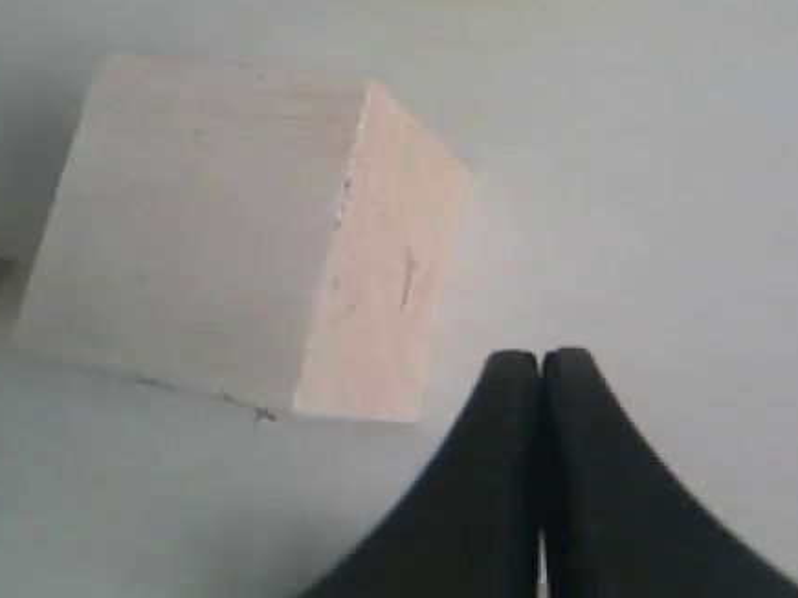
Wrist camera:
1. Which direction of camera yaw, right or left, would take the large pale cube near column 248, row 239 farther from the middle of the image?
right
2. From the wrist camera's view, which side of the large pale cube near column 248, row 239 faces toward the gripper: right or left?
right
